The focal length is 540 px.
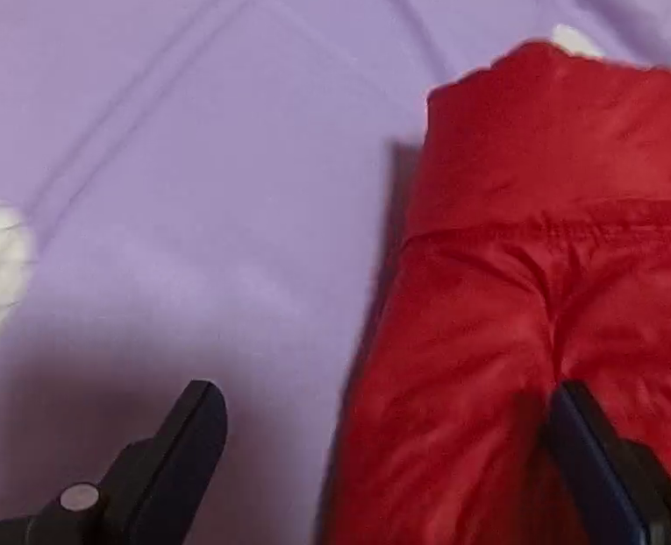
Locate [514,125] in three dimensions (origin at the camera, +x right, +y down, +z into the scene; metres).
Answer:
(0.053, -0.044, 0.151)

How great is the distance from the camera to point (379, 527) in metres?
0.110

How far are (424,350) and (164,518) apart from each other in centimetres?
7.6

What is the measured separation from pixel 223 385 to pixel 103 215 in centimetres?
6.0

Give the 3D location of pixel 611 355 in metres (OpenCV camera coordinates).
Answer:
(0.070, 0.022, 0.123)

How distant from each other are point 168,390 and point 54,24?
0.139 m

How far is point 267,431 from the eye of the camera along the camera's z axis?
142 mm

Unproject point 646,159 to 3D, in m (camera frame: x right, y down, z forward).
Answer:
(0.094, -0.034, 0.142)

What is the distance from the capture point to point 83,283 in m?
0.137

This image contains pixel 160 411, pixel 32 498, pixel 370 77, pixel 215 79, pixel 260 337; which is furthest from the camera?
pixel 370 77

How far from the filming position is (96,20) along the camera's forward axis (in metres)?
0.174

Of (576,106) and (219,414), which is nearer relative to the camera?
(219,414)

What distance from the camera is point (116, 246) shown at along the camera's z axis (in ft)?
0.476

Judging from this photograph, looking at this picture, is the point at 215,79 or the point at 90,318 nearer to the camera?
the point at 90,318

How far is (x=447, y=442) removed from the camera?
0.114 meters

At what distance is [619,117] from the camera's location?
0.484 ft

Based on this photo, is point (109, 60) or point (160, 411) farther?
point (109, 60)

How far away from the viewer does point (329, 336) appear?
0.163 m

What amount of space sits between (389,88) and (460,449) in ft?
0.540

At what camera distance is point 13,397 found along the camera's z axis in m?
0.116

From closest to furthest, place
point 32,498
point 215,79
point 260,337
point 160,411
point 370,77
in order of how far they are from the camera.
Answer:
point 32,498 < point 160,411 < point 260,337 < point 215,79 < point 370,77

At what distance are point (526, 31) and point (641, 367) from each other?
266mm

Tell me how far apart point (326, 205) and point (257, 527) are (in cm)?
10.7
